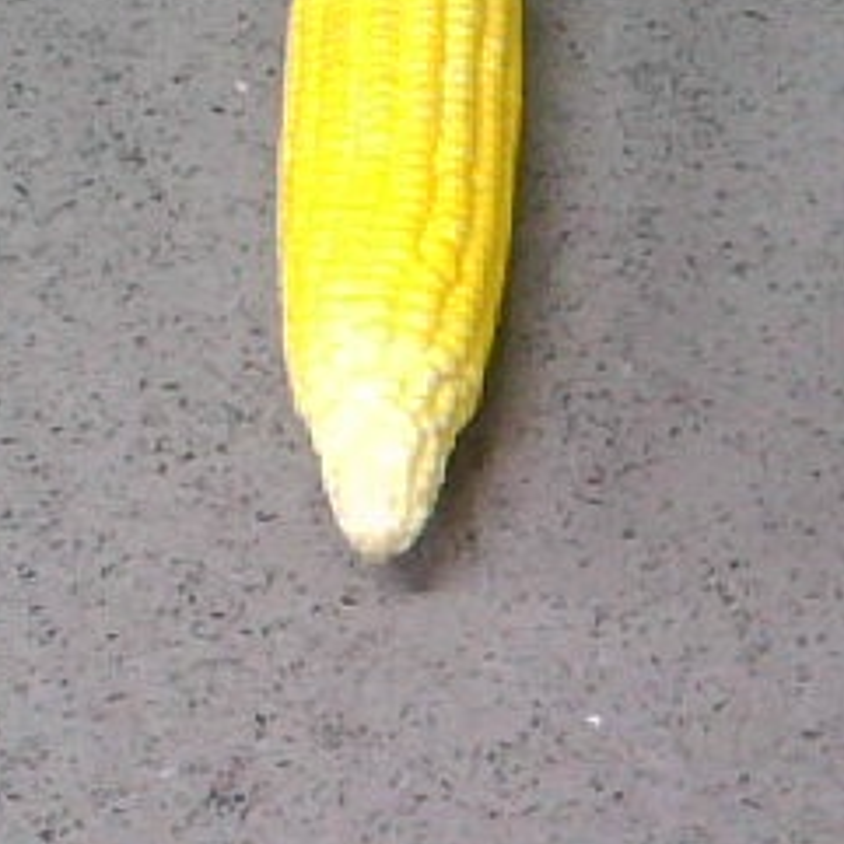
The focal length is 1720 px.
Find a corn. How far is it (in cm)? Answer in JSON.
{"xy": [404, 78], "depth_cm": 33.9}
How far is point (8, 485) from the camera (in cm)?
34.1
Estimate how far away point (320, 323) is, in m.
0.316
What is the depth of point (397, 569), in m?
0.328
